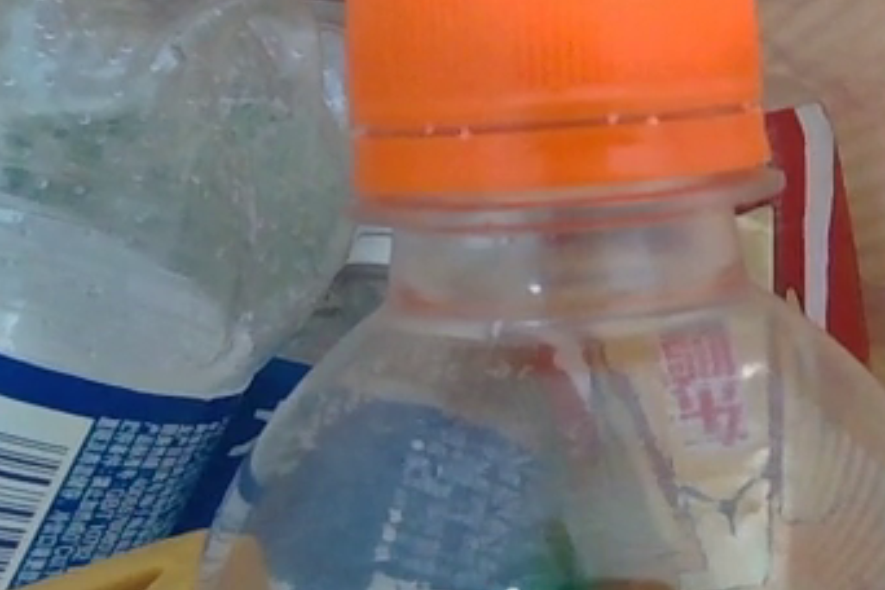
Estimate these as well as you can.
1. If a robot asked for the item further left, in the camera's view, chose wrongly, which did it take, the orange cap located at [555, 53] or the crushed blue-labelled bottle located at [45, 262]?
The orange cap.
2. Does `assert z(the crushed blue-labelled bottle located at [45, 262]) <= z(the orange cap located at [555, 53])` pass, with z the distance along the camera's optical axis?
No.
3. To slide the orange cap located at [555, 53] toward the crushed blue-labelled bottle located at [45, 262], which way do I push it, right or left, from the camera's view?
Left.
